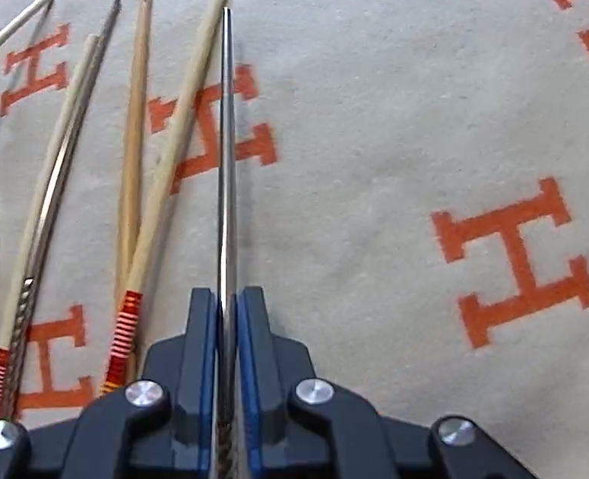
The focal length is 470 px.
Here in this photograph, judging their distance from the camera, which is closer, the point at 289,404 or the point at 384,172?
the point at 289,404

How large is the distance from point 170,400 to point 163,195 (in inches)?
3.93

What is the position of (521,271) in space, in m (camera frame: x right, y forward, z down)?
(0.071, 0.133, 0.012)

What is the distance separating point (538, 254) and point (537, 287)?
10mm

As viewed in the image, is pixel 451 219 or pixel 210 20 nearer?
pixel 451 219

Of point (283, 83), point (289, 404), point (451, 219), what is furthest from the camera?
point (283, 83)

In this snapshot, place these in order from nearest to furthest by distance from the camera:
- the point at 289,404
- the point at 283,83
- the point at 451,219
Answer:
the point at 289,404 < the point at 451,219 < the point at 283,83

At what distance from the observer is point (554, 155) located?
0.138 m

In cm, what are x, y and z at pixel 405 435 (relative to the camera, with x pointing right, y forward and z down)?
(2.1, 7.7, 3.5)

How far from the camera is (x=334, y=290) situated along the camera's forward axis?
0.475 feet

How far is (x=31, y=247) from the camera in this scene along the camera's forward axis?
0.170 meters

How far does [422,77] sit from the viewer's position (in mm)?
154

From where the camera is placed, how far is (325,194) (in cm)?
15.3

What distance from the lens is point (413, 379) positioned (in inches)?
5.25

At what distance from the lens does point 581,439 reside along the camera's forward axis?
11.6 centimetres

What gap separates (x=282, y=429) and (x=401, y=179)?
95 millimetres

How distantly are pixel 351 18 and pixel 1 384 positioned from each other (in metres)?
0.203

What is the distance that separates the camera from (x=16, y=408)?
0.157 m

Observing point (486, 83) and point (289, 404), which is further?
point (486, 83)

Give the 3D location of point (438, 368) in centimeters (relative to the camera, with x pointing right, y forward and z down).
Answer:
(4.4, 13.2, 3.9)

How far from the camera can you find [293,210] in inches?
6.04

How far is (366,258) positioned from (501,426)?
0.227 feet

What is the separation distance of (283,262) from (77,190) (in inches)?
3.62
